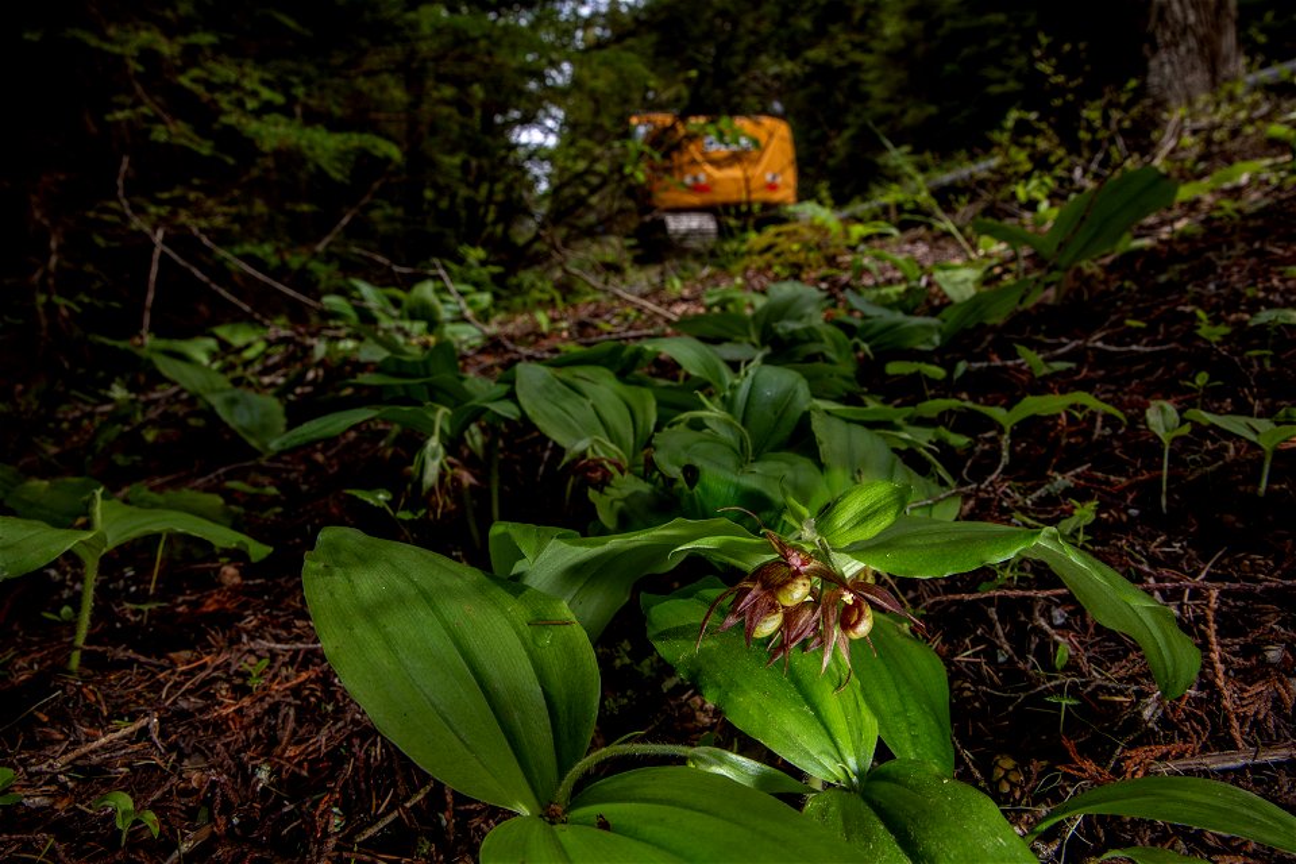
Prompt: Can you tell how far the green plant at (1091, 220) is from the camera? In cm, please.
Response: 52.0 centimeters

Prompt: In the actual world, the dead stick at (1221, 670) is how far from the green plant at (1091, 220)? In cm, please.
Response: 36.1 centimeters

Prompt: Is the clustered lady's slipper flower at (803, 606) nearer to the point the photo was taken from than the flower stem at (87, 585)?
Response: yes

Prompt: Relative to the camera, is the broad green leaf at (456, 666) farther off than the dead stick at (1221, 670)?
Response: no

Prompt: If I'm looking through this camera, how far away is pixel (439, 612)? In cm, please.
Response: 23.7 centimeters

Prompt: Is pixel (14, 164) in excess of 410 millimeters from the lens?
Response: yes

